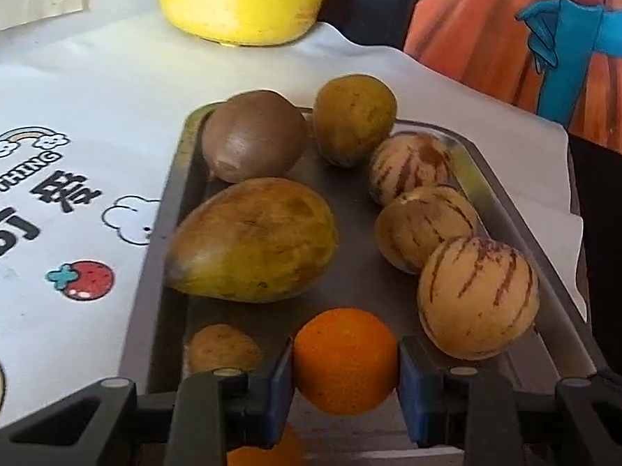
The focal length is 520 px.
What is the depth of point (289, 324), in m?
0.217
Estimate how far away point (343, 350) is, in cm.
13.5
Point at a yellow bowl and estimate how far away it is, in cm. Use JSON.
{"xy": [244, 1], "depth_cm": 43.5}
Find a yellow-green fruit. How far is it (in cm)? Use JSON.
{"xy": [264, 240], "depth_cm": 19.3}
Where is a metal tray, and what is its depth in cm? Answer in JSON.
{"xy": [368, 451], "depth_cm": 17.3}
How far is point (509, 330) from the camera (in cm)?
19.6
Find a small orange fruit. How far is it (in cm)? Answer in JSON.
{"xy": [345, 353], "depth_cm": 13.4}
